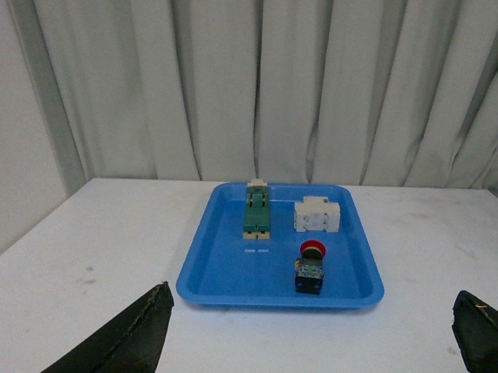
Along the gripper's axis, how far is the button at <310, 266> ahead of the jaws (centimeters)? -> 29.5
Determine whether the button at <310, 266> is positioned to the right of the gripper in the frame. Yes or no? -> yes
